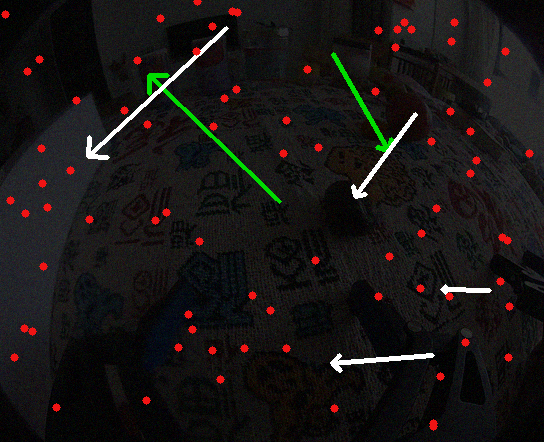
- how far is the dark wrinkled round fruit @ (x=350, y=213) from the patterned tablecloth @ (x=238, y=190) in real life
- approx. 0.090 m
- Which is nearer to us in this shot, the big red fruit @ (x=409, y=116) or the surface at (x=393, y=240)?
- the surface at (x=393, y=240)
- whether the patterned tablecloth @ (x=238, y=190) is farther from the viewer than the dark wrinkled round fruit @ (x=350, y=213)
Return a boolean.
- true
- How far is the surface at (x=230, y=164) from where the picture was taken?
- approx. 0.189 m
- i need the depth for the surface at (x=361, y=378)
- approx. 0.080 m
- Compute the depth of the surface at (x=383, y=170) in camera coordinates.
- approx. 0.179 m
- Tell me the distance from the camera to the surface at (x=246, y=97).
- approx. 0.306 m
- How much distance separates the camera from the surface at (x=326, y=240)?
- approx. 0.134 m
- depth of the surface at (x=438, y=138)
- approx. 0.240 m
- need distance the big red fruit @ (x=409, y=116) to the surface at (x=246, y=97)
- approx. 0.253 m
